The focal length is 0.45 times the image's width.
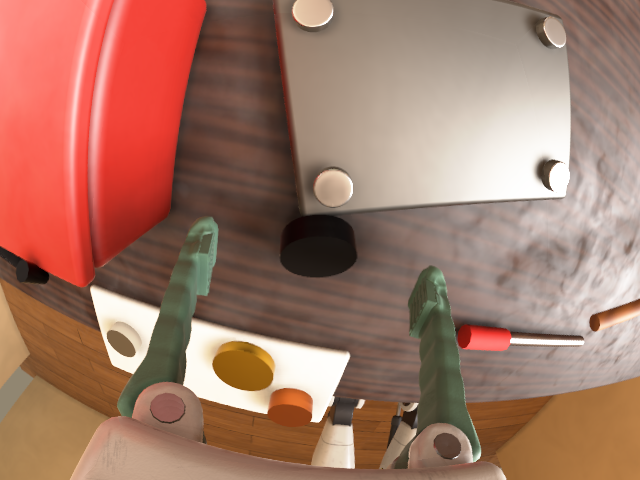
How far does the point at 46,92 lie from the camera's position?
6.7 centimetres

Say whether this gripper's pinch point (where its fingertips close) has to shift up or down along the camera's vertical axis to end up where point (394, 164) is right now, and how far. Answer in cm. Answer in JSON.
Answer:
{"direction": "up", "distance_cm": 5.8}

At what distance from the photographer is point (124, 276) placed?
0.221 meters

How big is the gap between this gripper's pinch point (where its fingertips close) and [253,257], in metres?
0.058

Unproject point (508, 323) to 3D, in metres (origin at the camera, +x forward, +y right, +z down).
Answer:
(0.233, 0.183, 0.081)

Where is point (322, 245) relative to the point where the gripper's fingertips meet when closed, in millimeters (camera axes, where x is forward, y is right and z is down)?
(-9, 3, -12)

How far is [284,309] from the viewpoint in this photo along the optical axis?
0.227 m

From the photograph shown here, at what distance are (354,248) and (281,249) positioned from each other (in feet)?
0.142

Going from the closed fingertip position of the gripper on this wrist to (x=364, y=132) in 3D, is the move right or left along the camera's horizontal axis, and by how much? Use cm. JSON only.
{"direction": "right", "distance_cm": 2.6}

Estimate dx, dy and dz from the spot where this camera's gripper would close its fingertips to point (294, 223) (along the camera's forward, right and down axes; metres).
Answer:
(-0.006, -0.014, -0.025)

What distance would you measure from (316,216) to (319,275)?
0.047m

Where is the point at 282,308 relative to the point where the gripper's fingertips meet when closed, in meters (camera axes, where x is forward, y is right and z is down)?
(0.051, -0.029, 0.040)

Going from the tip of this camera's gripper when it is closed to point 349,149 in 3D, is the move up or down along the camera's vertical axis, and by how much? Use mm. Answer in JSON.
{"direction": "up", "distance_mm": 65}

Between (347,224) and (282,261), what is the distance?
1.82 inches

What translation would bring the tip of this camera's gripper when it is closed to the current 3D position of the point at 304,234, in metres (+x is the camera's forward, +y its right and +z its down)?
(-0.014, -0.008, -0.018)

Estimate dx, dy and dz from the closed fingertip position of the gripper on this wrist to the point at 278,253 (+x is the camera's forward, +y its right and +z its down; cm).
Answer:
(3.1, -2.9, -0.5)

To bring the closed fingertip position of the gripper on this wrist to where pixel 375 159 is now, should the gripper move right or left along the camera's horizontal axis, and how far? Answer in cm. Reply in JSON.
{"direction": "right", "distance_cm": 3.2}

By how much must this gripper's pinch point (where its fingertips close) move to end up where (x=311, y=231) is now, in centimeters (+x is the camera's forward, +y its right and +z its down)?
(-1.4, -0.4, -2.0)

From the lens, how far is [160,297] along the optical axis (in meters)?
0.228

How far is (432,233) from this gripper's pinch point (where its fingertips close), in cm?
8.7
